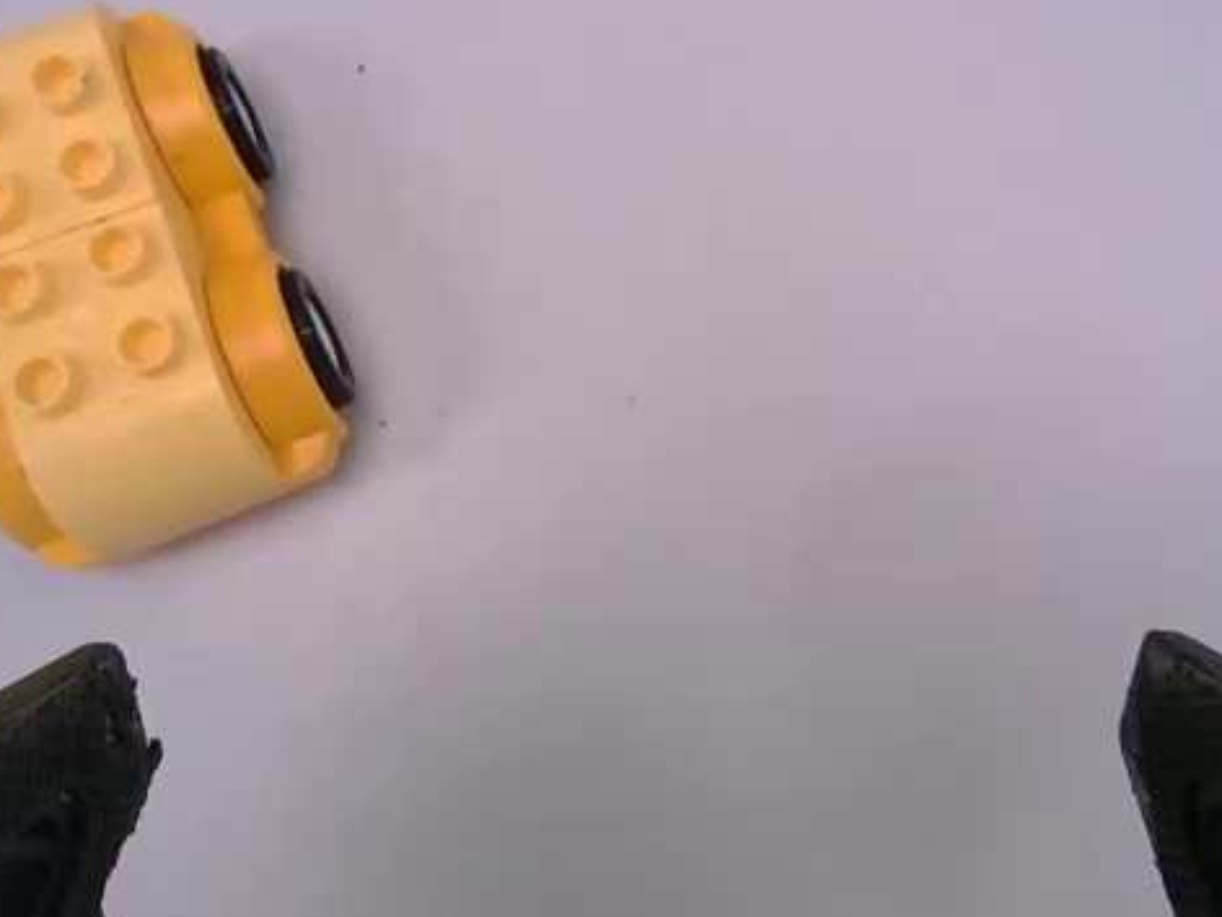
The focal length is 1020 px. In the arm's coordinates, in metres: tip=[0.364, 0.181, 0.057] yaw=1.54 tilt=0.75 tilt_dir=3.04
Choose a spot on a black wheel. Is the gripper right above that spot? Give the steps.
Black wheel: pixel (236, 112)
Where the gripper would land: (604, 666)
Offset right in the picture ≈ -0.067 m
Offset up in the picture ≈ 0.097 m
Picture right, in the arm's axes = (cos(yaw), sin(yaw)) = (cos(1.54), sin(1.54)) = (0.031, 1.000)
Picture up, in the arm's axes = (-sin(yaw), cos(yaw)) = (-1.000, 0.031)
Move = offset right · picture right + offset up · picture up = -0.067 · (0.031, 1.000) + 0.097 · (-1.000, 0.031) = (-0.099, -0.064) m
New position = tip + move = (0.364, 0.181) + (-0.099, -0.064) = (0.265, 0.117) m
Length of the move = √((-0.099)² + (-0.064)²) = 0.118 m
Lined up (within 0.02 m)? 0.118 ≥ 0.02, so no
